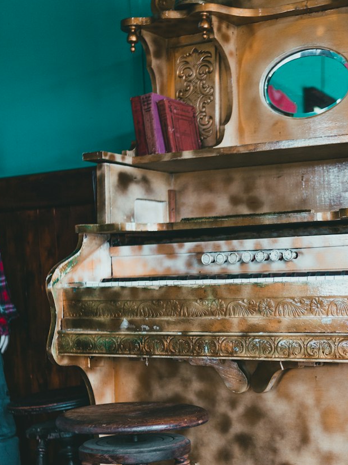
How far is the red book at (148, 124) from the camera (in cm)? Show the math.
Edges: (147, 93), (152, 153)
Physical size: about 23.7 cm
Size in the image = sqrt((152 - 147)^2 + (153 - 93)^2) = 60 px
Focal length: about 830 px
Depth = focal length * physical size / size in the image = 830 * 23.7 / 60 = 327.9 cm
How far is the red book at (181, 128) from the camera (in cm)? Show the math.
Edges: (168, 97), (179, 151)
Physical size: about 21.9 cm
Size in the image = sqrt((179 - 168)^2 + (151 - 97)^2) = 55 px
Depth = focal length * physical size / size in the image = 830 * 21.9 / 55 = 330.5 cm
